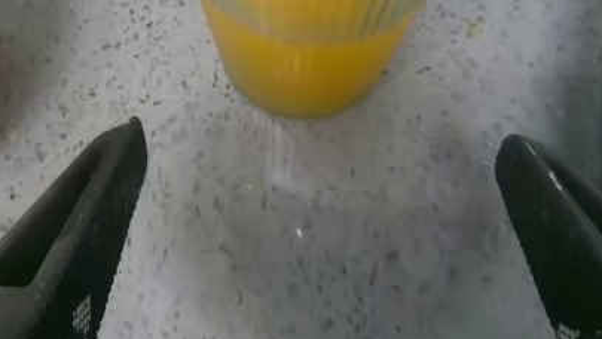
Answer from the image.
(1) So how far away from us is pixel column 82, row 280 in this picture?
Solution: approximately 8.4 centimeters
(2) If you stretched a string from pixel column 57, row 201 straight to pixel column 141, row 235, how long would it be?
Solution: approximately 9.6 centimeters
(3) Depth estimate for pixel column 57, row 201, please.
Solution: approximately 9.0 centimeters
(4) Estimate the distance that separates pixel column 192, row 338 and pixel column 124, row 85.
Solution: approximately 10.6 centimeters
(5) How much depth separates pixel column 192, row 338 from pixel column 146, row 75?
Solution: approximately 2.9 centimeters
